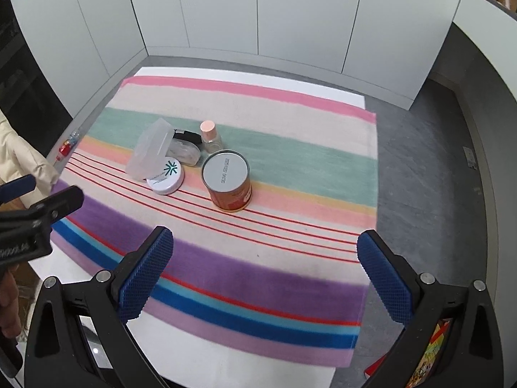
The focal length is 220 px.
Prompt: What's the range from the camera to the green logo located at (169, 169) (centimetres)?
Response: Approx. 29.3cm.

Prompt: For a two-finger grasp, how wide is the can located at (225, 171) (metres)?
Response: Approx. 0.050m.

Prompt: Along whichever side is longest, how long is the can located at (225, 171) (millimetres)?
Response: Approx. 76mm.

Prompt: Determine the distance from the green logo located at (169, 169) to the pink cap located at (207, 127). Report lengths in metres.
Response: Approx. 0.083m.

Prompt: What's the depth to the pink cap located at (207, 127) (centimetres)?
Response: Approx. 27.8cm.

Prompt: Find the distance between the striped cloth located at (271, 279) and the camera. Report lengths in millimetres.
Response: Approx. 234mm.

